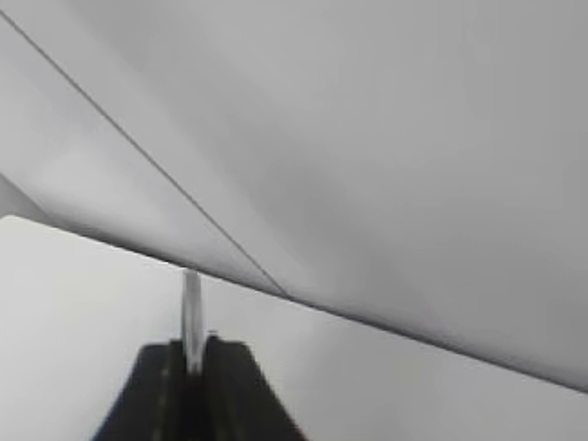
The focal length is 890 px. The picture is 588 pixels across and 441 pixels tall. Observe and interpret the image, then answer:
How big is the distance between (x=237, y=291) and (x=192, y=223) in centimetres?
4.2

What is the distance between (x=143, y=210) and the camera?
1.551ft

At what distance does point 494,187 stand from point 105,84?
6.71 inches

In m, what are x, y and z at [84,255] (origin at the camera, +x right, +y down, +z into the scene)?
(-0.142, 0.024, 0.593)

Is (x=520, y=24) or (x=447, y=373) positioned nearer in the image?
(x=520, y=24)

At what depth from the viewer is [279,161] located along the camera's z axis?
0.29 metres

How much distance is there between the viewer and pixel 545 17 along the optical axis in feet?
0.52

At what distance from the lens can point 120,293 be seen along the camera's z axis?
52.3 centimetres

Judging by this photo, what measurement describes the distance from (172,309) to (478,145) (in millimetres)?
292

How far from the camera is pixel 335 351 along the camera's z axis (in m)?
0.36

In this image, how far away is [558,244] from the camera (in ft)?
0.73

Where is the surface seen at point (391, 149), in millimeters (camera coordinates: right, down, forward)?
(25, -18, 233)

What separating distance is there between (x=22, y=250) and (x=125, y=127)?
0.35 metres

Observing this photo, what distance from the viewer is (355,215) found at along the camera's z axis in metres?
0.29

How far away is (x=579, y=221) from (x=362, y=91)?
2.25 inches

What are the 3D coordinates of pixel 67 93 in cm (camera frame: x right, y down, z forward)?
(-9.7, -5.5, 37.4)

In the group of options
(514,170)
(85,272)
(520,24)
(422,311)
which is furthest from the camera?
(85,272)

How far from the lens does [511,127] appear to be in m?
0.19

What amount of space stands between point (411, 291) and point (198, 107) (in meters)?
0.10

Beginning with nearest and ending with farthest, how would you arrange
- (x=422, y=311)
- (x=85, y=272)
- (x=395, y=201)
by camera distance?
(x=395, y=201) < (x=422, y=311) < (x=85, y=272)

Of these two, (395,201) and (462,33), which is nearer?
(462,33)

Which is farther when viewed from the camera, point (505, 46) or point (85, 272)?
point (85, 272)

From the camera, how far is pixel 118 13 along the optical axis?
267mm
